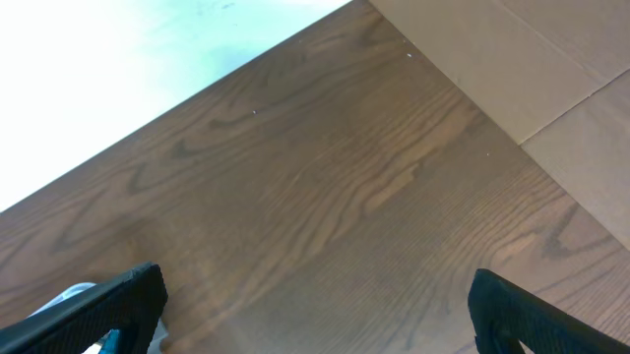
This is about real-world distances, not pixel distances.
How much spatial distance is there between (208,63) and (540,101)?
23.23 inches

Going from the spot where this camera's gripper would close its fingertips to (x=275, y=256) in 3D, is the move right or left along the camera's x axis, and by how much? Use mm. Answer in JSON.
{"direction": "left", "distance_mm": 56}

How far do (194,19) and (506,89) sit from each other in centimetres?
55.2

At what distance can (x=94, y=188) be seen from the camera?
52.5 centimetres

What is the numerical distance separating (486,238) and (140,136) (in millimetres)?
593

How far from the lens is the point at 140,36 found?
20.39 inches

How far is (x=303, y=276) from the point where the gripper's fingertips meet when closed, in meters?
0.395

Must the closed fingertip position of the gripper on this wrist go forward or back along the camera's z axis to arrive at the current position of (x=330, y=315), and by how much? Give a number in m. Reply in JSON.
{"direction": "forward", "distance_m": 0.360}

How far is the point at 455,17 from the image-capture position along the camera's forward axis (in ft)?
2.004

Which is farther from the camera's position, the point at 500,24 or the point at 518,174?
the point at 500,24

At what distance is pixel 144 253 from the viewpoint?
1.606 ft

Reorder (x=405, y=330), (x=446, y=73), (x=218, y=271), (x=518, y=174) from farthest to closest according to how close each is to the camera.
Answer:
(x=446, y=73) → (x=518, y=174) → (x=218, y=271) → (x=405, y=330)

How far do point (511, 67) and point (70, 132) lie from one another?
0.786 m

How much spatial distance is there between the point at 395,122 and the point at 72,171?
0.556 meters

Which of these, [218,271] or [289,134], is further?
[289,134]

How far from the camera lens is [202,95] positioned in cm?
57.6

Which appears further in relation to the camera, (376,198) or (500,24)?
(500,24)

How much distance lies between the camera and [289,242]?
48.9 centimetres

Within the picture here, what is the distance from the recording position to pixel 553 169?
0.511 metres

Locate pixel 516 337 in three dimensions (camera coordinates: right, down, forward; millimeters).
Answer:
(48, 38, 74)

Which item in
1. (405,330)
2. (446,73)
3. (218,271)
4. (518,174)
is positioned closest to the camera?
(405,330)

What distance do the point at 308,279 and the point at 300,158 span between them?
0.192 m

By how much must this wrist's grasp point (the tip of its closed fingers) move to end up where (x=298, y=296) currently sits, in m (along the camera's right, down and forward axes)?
(-0.019, 0.141, 0.369)

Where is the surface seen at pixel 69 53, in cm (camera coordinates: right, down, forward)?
(-37.8, -19.0, 49.2)

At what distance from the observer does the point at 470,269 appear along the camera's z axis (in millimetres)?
469

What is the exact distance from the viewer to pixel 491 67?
57.3 centimetres

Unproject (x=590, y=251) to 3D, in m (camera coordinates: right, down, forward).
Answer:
(0.416, 0.113, 0.473)
